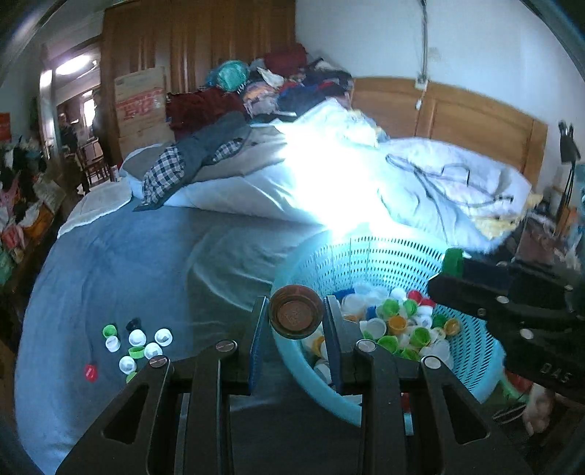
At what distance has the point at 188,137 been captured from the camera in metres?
0.82

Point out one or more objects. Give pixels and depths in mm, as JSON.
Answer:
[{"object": "light blue perforated basket", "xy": [388, 255], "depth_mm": 406}, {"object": "brown bottle cap", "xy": [295, 316], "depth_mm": 116}, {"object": "wooden headboard", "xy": [456, 120], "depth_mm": 845}, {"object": "blue bedsheet", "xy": [128, 263], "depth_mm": 453}, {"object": "white quilt", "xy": [328, 182], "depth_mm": 660}]

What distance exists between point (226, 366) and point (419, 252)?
408 millimetres

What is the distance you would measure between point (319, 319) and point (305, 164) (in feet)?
2.38

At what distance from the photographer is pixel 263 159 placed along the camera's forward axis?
2.657ft

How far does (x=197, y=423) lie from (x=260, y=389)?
0.25m

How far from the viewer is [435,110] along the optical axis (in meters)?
0.93

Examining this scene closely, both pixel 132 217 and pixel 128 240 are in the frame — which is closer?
pixel 128 240

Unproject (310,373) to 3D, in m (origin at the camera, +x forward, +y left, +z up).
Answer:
(0.188, -0.016, -0.119)

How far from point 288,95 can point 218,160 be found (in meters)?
0.96

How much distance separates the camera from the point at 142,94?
105.7 centimetres

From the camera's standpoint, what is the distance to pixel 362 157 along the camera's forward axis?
0.72 metres

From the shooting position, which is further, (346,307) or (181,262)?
(181,262)

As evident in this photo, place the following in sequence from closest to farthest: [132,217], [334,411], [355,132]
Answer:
[334,411]
[132,217]
[355,132]

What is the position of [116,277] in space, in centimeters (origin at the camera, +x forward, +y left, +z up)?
(41.1, 42.1, -7.2)

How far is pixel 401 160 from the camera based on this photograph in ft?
2.22

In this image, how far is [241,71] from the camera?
4.457ft

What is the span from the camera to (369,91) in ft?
4.17
